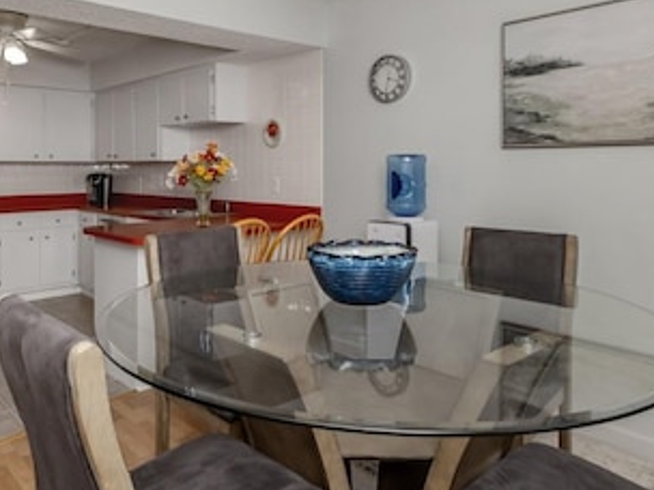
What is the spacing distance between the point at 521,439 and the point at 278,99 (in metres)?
3.11

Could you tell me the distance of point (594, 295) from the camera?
2.38 m

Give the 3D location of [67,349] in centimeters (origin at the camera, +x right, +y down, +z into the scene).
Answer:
(-37, 15, 78)

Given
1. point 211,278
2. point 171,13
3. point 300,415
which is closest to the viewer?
point 300,415

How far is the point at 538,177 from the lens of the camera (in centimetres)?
302

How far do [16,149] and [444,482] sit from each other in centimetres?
524

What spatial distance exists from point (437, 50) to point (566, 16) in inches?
26.6

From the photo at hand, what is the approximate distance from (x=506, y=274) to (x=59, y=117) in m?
4.77

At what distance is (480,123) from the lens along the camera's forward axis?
3.20 m

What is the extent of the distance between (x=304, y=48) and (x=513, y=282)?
2.19 metres

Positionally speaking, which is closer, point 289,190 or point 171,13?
point 171,13

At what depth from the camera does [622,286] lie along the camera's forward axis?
9.29 ft

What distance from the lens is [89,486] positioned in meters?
0.84

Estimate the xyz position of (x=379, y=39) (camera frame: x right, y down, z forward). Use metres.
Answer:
(0.28, -1.25, 3.59)

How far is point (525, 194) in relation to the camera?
3.07 meters

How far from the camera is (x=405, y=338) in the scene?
1751 millimetres

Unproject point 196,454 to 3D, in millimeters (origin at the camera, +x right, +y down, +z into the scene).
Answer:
(-315, 491, 1331)

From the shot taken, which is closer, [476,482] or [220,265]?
[476,482]

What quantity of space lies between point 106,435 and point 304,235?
10.1ft

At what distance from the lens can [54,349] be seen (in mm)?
799

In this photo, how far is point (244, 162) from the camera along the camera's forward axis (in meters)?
4.62

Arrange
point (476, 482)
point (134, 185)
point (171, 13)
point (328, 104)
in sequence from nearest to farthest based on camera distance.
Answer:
point (476, 482) < point (171, 13) < point (328, 104) < point (134, 185)

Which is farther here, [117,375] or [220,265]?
[117,375]
